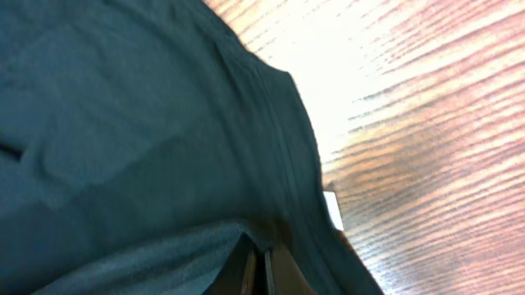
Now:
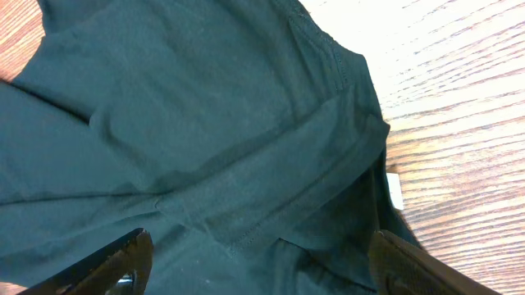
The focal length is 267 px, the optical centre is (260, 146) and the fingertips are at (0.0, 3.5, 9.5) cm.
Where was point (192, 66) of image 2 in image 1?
[125, 94]
